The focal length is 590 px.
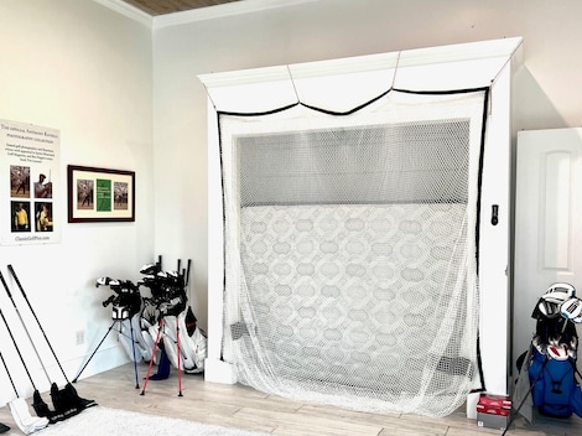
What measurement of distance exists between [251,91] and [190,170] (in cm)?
130

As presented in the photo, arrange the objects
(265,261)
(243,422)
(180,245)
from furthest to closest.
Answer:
(180,245), (265,261), (243,422)

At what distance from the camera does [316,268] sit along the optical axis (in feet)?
13.8

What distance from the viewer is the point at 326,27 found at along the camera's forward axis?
194 inches

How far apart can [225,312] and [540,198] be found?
240 centimetres

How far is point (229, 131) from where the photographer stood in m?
4.49

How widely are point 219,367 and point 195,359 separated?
284mm

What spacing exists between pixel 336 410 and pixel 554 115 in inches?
101

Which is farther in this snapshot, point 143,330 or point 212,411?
point 143,330

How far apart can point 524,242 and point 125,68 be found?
3.58 m

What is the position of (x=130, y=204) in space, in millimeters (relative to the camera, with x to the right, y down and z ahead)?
(-1441, -117, 5208)

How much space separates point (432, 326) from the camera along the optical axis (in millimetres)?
3872

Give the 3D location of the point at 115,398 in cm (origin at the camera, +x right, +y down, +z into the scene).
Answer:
(-126, 129, 413)

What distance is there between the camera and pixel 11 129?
158 inches

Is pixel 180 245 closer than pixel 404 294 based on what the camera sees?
No

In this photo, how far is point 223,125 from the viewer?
4.52 metres

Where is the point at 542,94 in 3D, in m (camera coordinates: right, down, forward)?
(1.79, -0.87, 4.30)

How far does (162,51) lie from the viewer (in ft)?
18.2

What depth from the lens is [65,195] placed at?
177 inches

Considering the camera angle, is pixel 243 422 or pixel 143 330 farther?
pixel 143 330

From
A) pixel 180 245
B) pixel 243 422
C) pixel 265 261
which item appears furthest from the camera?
pixel 180 245

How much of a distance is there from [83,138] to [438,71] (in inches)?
109

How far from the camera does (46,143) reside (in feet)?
14.2
